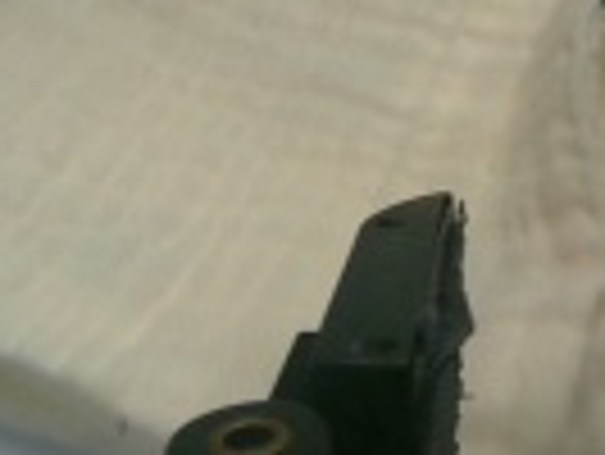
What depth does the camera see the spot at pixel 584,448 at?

12.8 cm.

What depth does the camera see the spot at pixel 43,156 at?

18.1 cm.

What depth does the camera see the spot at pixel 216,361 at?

14.4 cm.

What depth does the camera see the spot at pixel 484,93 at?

16.0 cm.

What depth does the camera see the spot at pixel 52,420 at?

16.4 cm.

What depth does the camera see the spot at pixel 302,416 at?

7.3 cm.

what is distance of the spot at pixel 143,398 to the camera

14.2 cm.

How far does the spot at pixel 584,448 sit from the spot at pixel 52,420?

8.3 cm.

